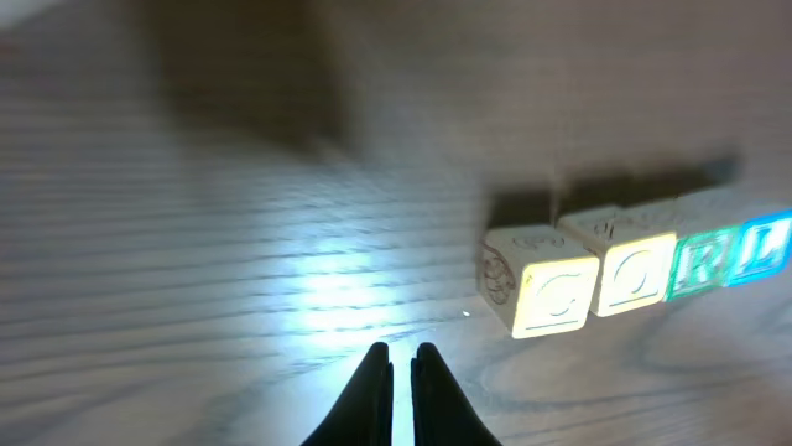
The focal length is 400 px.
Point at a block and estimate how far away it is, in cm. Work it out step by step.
Pixel: (537, 266)
Opposite edges: (478, 281), (594, 281)
Size in pixels = 594 - 478 = 116 px
Physical size: about 4.3 cm
Depth = focal length * physical size / size in pixels = 400 * 4.3 / 116 = 14.8 cm
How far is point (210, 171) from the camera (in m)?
0.125
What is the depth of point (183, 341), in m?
0.143
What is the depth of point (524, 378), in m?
0.198
